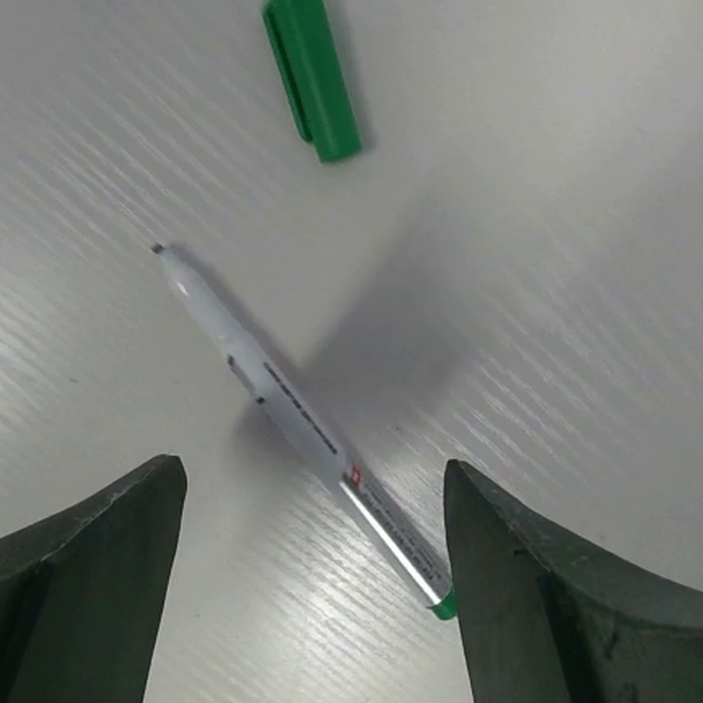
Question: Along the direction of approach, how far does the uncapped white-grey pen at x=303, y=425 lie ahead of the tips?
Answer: 0.9 inches forward.

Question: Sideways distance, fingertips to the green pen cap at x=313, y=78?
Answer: Looks like 0.3 inches to the left.

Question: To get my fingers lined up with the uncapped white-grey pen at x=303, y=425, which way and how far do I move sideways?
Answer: It's 0.4 inches to the left.

